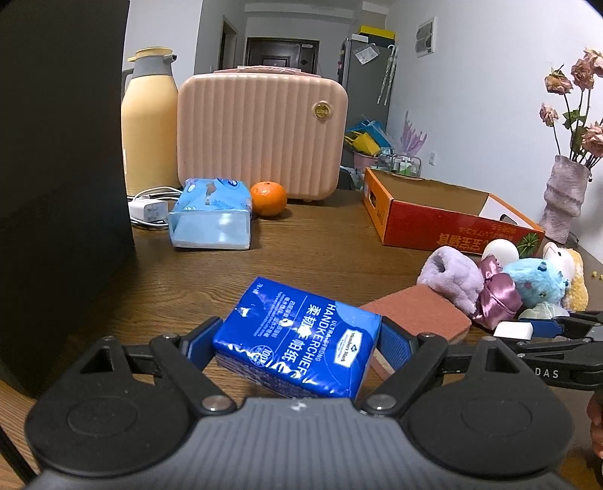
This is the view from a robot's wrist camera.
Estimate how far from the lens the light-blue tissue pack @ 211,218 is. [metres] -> 0.324 metres.
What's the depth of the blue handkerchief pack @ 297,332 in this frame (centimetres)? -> Roughly 12.6 centimetres.
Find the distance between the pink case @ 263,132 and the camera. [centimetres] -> The pink case @ 263,132 sits about 44.6 centimetres away.
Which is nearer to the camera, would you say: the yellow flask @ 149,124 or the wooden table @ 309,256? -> Looks like the wooden table.
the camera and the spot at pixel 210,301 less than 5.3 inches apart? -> nope
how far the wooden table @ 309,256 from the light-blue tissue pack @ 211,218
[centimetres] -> They're about 12.9 centimetres apart.
